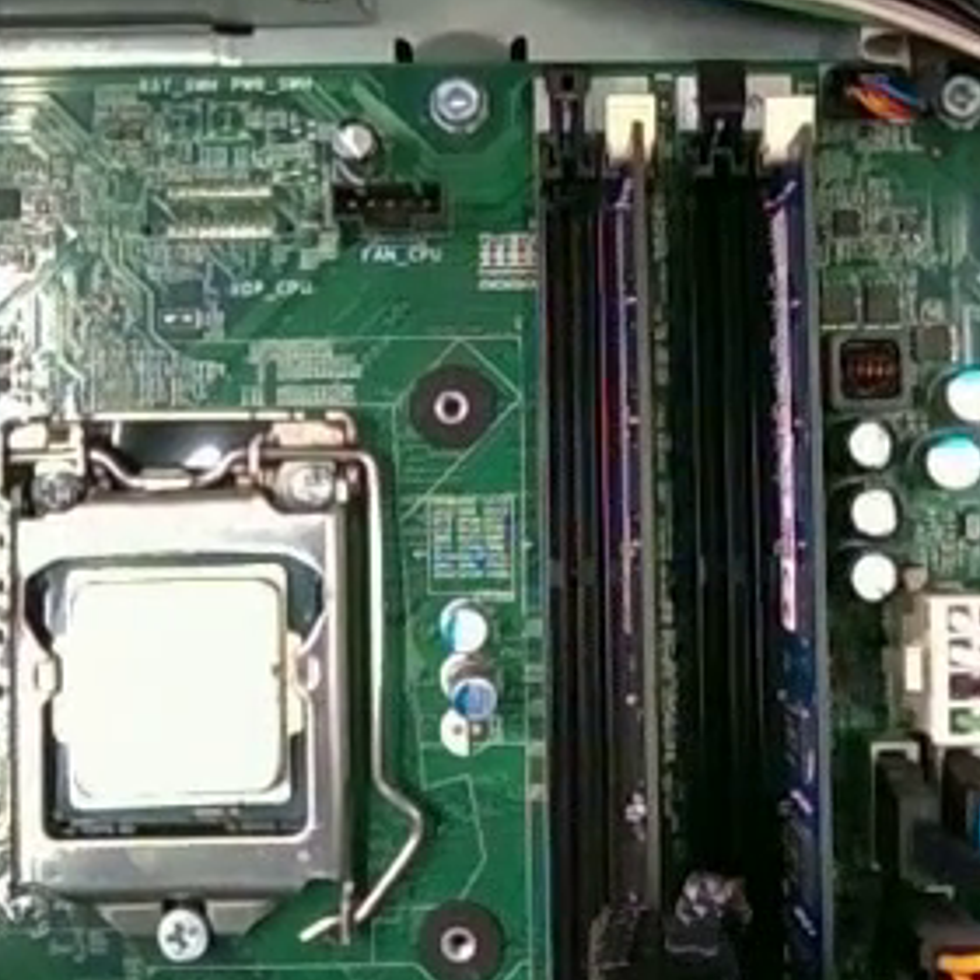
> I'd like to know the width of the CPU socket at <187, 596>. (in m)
0.047 metres.
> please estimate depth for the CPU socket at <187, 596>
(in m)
0.189 metres.
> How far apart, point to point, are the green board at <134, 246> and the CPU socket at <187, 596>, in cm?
5.1 centimetres.
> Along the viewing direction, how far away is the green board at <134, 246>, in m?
0.197 metres.
